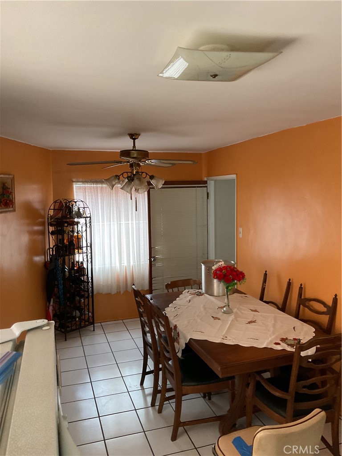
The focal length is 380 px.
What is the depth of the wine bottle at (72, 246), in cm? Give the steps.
Edges: (71, 237), (72, 255)
Actual size ≈ 23.2 cm
Apparent size = √((72 - 71)² + (255 - 237)²) = 18 px
Depth = focal length · actual size / apparent size = 380 · 23.2 / 18 = 489.8 cm
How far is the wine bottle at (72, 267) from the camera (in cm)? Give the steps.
Edges: (72, 259), (72, 275)
Actual size ≈ 20.4 cm
Apparent size = 275 - 259 = 16 px
Depth = focal length · actual size / apparent size = 380 · 20.4 / 16 = 484.5 cm
